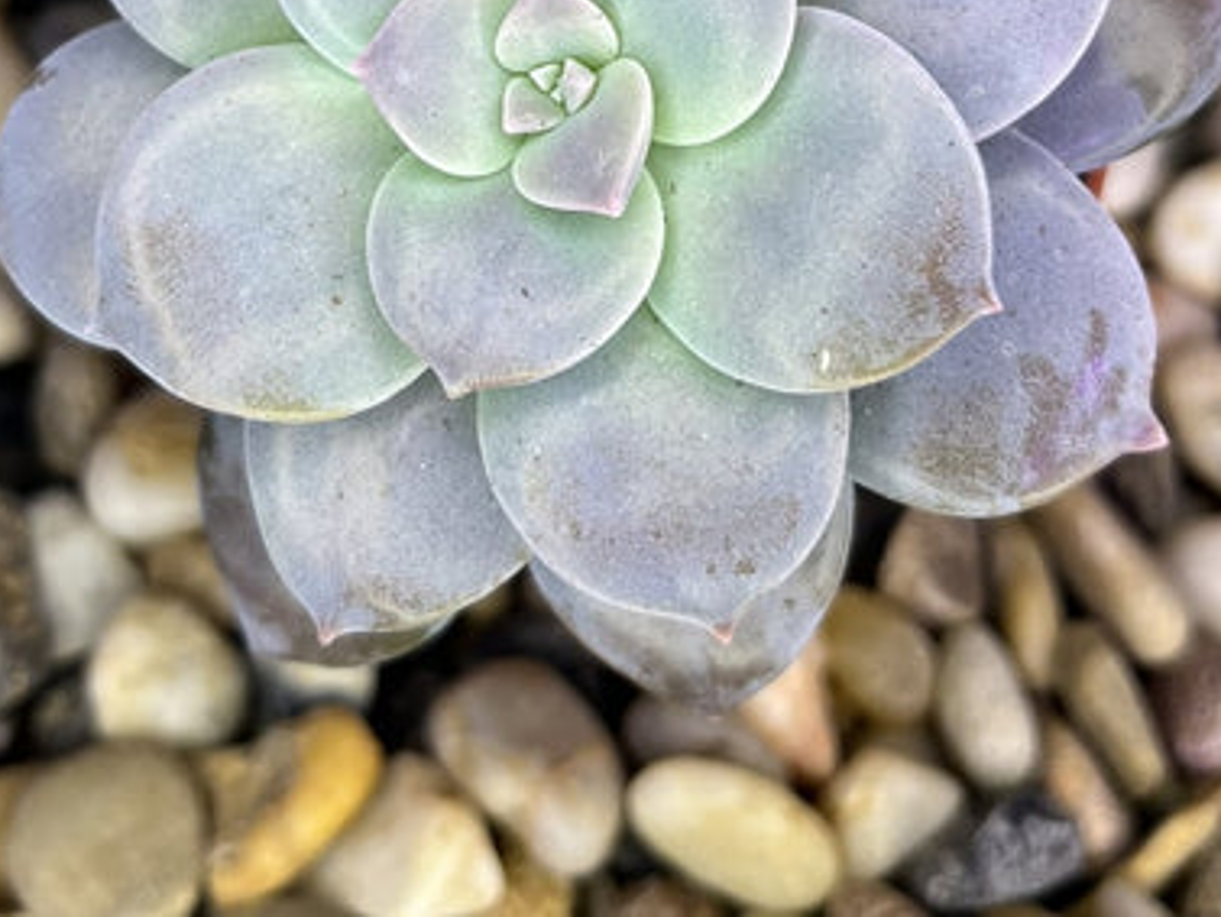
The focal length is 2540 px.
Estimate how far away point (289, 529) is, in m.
0.22
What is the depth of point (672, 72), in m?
0.21
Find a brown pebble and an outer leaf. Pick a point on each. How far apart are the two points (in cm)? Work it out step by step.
Brown pebble: at (1212, 704), depth ≈ 26.5 cm
Outer leaf: at (827, 221), depth ≈ 20.6 cm
Difference across the image ≈ 6.9 cm
Depth difference = 26.5 - 20.6 = 5.9 cm
Straight-line distance = sqrt(difference across the image^2 + depth difference^2) = sqrt(6.9^2 + 5.9^2) = 9.1 cm
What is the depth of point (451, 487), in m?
0.22
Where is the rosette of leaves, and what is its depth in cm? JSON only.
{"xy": [610, 118], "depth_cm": 20.8}
